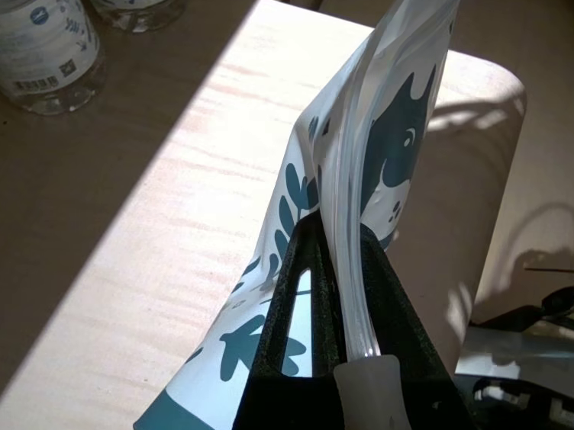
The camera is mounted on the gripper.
<question>Point (496, 296) and point (154, 129): which of them is farther from the lens?</question>
<answer>point (496, 296)</answer>
<question>Tell me whether point (76, 377) is closer to the camera than point (563, 373). Return a boolean.</question>
<answer>true</answer>
<question>What's the camera depth reading for point (30, 242) in centimeters?</question>
<answer>28.2 centimetres</answer>
<question>How far into the scene is point (95, 227), counting from the camera in centimeters?</question>
<answer>28.7 centimetres</answer>
<question>Estimate depth: point (531, 169). Answer in centimeters.</question>
<answer>113.9 centimetres</answer>
<question>Please give distance of point (496, 296) from point (95, 227). Answer in centimeters.</question>
<answer>91.8 centimetres</answer>
<question>Please give distance of point (76, 377) from point (154, 129). Answer in centimeters.</question>
<answer>15.7 centimetres</answer>
